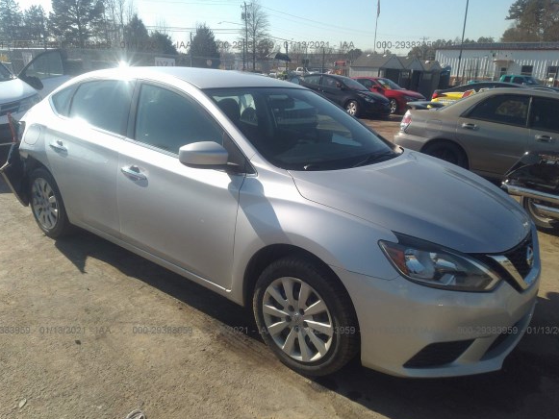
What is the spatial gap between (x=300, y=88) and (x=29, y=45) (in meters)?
44.7

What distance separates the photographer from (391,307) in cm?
216

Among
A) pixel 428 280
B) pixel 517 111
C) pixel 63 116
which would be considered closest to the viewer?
pixel 428 280

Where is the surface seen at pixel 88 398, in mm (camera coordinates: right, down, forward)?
(-1023, 1016, 2421)

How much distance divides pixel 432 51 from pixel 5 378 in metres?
75.0

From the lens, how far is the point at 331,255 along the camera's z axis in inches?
89.3

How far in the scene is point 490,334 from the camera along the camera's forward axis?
2241 mm

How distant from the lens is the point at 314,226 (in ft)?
7.74

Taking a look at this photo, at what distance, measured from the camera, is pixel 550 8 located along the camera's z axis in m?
68.4

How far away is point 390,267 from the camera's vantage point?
2157 millimetres

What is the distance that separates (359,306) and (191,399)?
3.43ft

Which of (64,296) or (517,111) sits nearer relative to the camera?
(64,296)

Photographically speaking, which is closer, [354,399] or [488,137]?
[354,399]

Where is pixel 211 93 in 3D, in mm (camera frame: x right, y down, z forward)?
(-467, -794, 3086)

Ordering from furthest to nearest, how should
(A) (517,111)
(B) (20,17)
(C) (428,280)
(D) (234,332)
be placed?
(B) (20,17), (A) (517,111), (D) (234,332), (C) (428,280)

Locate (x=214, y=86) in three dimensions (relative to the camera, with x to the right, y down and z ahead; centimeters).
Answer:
(-46, -88, 320)

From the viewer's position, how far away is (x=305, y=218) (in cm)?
241

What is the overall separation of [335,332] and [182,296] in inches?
60.3

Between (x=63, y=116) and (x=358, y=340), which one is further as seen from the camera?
(x=63, y=116)

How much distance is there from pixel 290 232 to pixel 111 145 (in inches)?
70.6

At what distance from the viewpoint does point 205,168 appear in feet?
9.20

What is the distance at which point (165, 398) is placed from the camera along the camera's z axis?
2430 mm

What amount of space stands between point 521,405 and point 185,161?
2338mm
